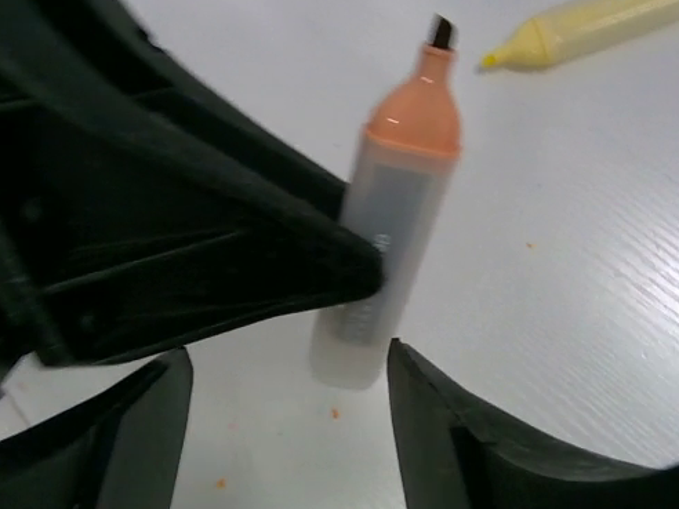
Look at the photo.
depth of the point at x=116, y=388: 10.6 centimeters
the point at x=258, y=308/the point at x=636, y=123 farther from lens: The point at x=636, y=123
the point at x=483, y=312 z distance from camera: 24.1 centimeters
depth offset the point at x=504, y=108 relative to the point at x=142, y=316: 12.5 centimeters
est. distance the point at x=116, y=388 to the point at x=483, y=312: 17.2 centimeters
